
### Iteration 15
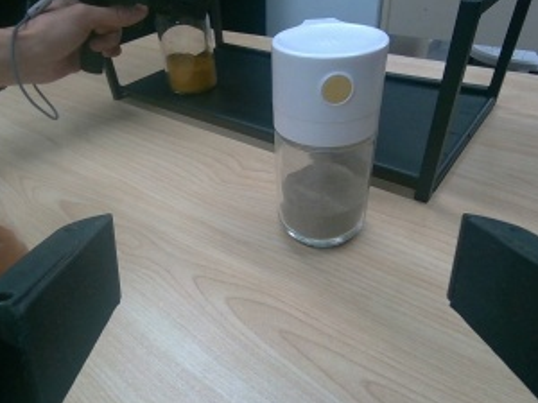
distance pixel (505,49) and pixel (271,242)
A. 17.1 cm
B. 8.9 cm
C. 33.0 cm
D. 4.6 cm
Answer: C. 33.0 cm
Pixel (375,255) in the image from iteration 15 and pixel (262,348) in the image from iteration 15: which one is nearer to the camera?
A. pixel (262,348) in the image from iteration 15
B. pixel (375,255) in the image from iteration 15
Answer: A. pixel (262,348) in the image from iteration 15

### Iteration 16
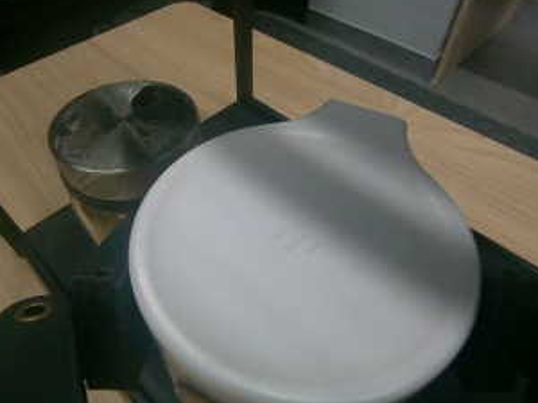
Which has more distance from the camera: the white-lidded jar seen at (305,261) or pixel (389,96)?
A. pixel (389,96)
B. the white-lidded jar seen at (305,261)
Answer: A. pixel (389,96)
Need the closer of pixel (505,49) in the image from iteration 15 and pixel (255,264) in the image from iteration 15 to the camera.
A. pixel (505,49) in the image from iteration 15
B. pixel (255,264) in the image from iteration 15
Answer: B. pixel (255,264) in the image from iteration 15

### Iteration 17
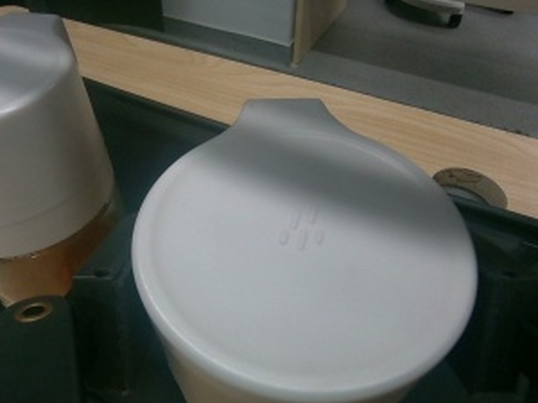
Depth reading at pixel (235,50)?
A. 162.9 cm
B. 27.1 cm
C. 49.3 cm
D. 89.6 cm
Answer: A. 162.9 cm
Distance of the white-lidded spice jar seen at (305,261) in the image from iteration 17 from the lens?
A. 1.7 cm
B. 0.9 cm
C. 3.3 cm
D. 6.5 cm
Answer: D. 6.5 cm
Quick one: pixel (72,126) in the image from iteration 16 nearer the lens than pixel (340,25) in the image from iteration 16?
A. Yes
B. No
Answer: A. Yes
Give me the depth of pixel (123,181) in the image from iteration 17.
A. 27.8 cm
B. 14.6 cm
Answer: A. 27.8 cm
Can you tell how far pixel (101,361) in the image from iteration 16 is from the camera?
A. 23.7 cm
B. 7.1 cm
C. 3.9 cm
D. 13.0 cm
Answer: B. 7.1 cm
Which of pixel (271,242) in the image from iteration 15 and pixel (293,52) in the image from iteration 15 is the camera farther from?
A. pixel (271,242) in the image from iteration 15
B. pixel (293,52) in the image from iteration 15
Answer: A. pixel (271,242) in the image from iteration 15
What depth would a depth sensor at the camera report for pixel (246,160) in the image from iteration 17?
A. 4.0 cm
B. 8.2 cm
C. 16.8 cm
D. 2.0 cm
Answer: B. 8.2 cm
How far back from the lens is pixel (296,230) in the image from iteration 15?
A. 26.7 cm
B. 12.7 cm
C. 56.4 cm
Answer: A. 26.7 cm
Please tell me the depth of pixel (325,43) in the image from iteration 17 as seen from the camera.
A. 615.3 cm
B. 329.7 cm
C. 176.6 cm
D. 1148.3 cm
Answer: C. 176.6 cm
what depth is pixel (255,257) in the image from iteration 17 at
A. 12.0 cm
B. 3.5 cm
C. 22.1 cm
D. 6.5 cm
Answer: D. 6.5 cm
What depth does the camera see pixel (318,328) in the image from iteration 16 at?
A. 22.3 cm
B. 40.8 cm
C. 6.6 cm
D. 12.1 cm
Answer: C. 6.6 cm
